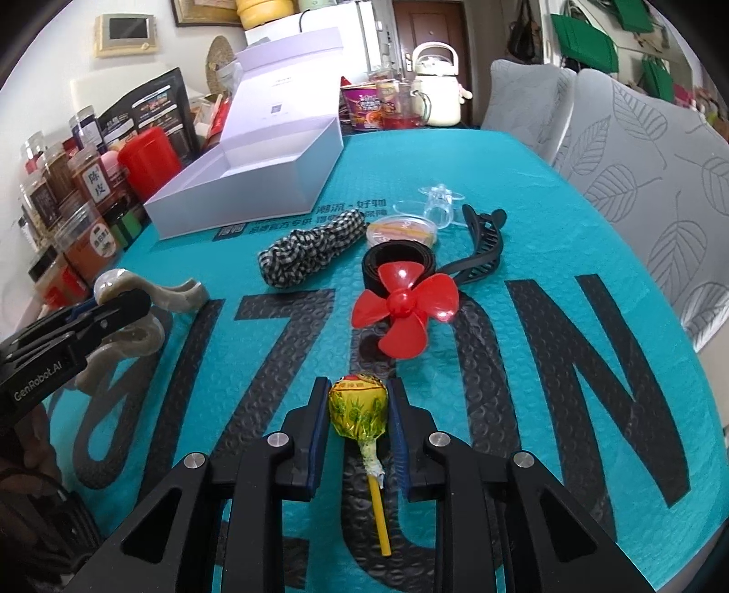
Question: From the camera's view, does putting your hand on the left side of the yellow-wrapped lollipop and pushing move the yellow-wrapped lollipop toward the black clip? Answer in JSON.
Answer: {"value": "yes"}

Question: To check whether a tray fits between them, you run a ruler from the black clip toward the checked scrunchie. Which way in the picture does it point, left or right? Answer in JSON.
Answer: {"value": "left"}

Question: With pixel rows counted downward from the top edge, which has the smaller row number, the checked scrunchie or the yellow-wrapped lollipop? Answer in JSON.
Answer: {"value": "the checked scrunchie"}

Question: With view-space z negative in front of the camera, would the checked scrunchie or the yellow-wrapped lollipop have a z of smaller magnitude? Answer the yellow-wrapped lollipop or the checked scrunchie. Answer in JSON.
Answer: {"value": "the yellow-wrapped lollipop"}

